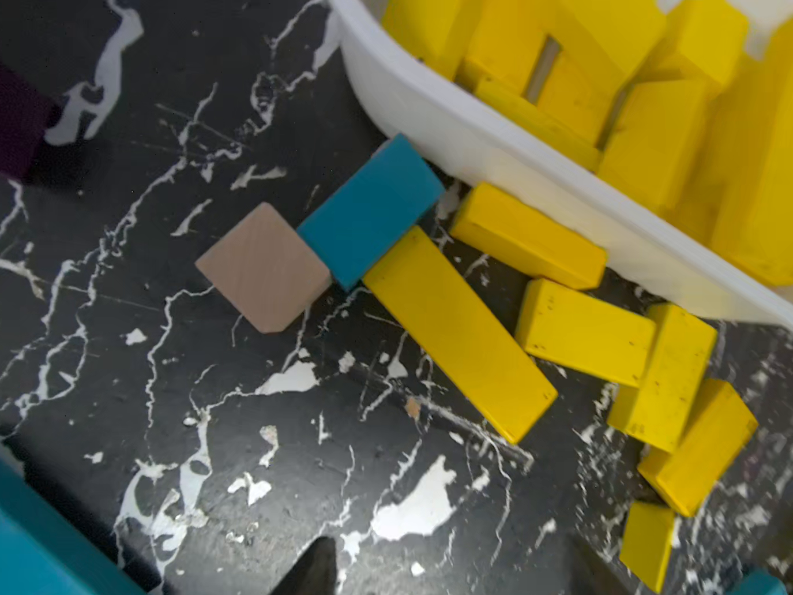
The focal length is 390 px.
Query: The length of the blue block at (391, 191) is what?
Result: 0.048 metres.
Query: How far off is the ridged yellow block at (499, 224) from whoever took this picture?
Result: 0.140 metres.
